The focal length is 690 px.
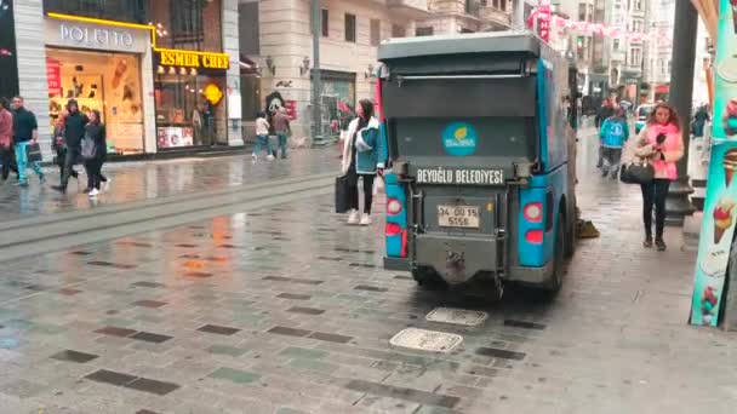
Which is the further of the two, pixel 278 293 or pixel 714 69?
pixel 278 293

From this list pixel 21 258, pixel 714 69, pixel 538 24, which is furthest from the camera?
pixel 538 24

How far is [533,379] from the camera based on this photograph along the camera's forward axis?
429 cm

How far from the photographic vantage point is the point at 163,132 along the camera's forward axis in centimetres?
2305

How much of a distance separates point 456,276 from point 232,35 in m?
21.8

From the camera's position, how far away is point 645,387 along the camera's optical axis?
163 inches

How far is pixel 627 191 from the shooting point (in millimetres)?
13672

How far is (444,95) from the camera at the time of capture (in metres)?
5.40

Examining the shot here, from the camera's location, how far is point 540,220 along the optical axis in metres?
5.38

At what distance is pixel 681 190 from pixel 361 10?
24.0 meters

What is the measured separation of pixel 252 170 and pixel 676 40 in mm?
12029

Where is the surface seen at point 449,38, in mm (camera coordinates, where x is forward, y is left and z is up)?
(5277, -616, 1292)

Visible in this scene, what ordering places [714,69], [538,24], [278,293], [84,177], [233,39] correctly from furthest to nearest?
[538,24] → [233,39] → [84,177] → [278,293] → [714,69]

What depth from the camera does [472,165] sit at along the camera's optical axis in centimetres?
546

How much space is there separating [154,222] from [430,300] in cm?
580

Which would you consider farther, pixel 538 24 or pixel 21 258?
pixel 538 24

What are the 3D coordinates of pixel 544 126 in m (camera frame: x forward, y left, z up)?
(5.26, -1.34, 0.61)

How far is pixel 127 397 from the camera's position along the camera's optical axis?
13.3ft

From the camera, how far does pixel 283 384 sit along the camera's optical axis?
13.9ft

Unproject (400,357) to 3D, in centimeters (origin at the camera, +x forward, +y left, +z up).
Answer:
(470, -22, -103)

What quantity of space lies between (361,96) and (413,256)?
27.2 meters

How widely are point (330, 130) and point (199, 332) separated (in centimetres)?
2550
